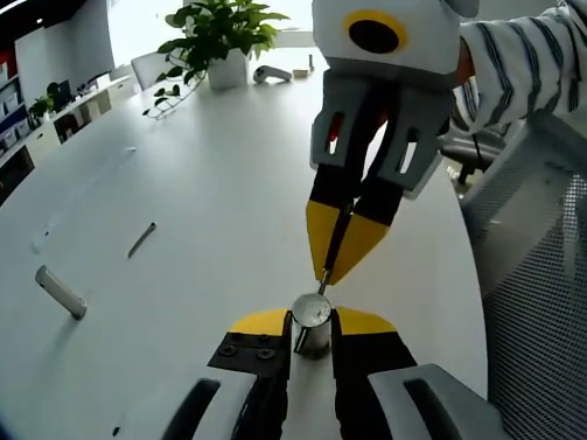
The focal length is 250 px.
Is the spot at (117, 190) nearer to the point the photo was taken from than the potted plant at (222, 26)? Yes
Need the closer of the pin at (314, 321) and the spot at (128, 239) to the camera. The pin at (314, 321)
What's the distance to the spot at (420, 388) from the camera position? 5 cm
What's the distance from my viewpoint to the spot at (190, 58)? 56 cm
